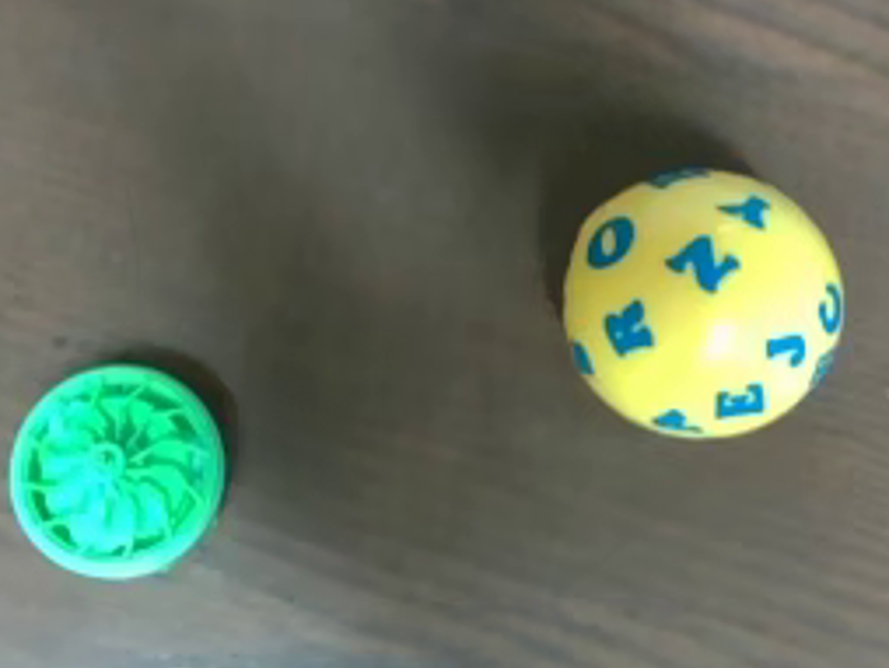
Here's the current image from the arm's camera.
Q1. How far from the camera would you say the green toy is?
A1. approx. 27.4 cm

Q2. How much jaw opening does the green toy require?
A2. approx. 5.1 cm

